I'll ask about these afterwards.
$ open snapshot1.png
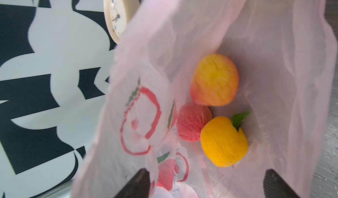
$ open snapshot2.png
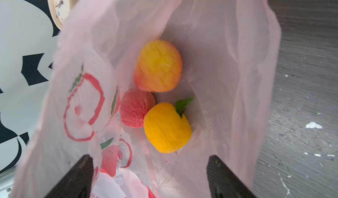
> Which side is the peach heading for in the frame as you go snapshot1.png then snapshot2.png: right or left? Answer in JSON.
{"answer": "left"}
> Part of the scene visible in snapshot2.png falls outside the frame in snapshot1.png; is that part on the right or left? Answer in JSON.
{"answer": "right"}
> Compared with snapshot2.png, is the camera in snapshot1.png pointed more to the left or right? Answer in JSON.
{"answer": "left"}
